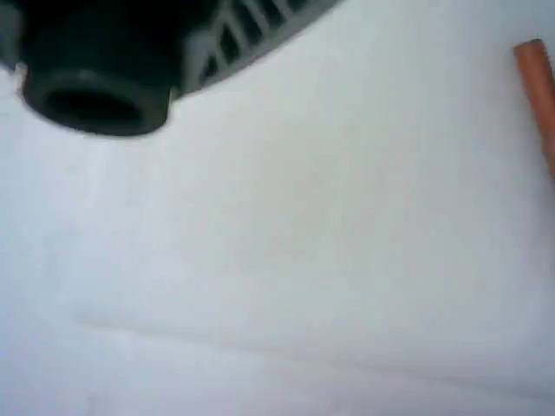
### Please report the distance between the lens and the surface at column 57, row 299. In mm, please. No need to be exact. Leave out the unit.
236

### What's the distance from my viewpoint to the surface at column 60, row 263? In mm, please. No need to be exact. Leave out the unit.
241

### Need depth of the surface at column 66, row 239 from the camera. In mm, please. No need to be exact. Leave out the unit.
245

